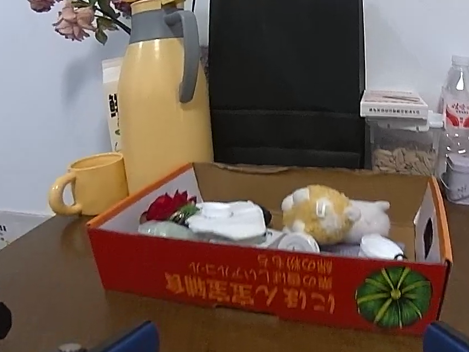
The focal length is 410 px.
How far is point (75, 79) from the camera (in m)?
0.82
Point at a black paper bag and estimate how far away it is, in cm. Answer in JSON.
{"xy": [287, 53], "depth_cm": 59.9}
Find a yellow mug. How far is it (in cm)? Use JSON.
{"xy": [98, 179], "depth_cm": 56.4}
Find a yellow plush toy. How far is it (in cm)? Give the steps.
Location: (320, 211)
Opposite edges: (310, 235), (330, 188)
Size in the image = sqrt((330 - 310)**2 + (235 - 188)**2) = 51 px
True size ~ 4.7 cm
Distance = focal length * true size / size in the image = 410 * 4.7 / 51 = 37.8 cm
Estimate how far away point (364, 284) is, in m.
0.30
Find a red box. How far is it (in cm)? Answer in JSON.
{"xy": [320, 288], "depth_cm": 31.6}
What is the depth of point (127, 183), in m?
0.60
